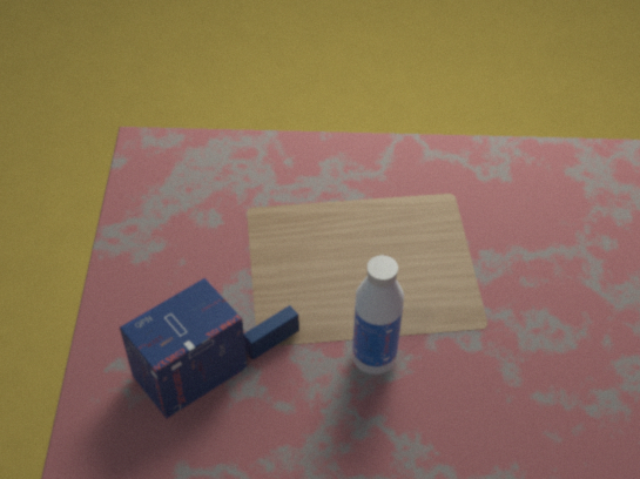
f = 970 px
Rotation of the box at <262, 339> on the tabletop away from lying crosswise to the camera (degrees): 38
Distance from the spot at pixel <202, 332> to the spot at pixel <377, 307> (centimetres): 18
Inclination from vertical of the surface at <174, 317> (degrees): 90
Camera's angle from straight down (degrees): 41
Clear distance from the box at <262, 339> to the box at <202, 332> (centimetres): 1
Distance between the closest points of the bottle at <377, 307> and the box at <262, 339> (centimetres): 6
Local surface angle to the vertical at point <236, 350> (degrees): 0
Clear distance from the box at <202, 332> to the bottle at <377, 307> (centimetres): 12
